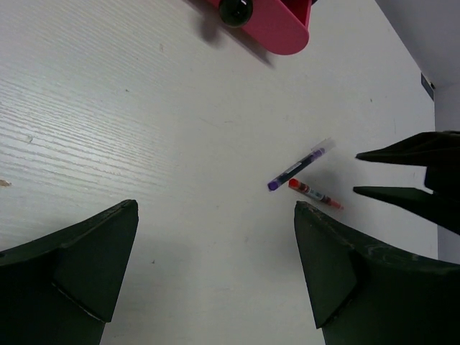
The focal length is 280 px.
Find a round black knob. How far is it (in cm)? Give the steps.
Location: (235, 12)
Endpoints: (219, 13), (251, 13)
Apparent size = 251 - 219 = 32 px
True size ≈ 2.9 cm
Depth = focal length · true size / apparent size = 280 · 2.9 / 32 = 25.4 cm
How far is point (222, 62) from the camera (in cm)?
27.9
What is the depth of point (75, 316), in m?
0.090
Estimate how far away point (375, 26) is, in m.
0.540
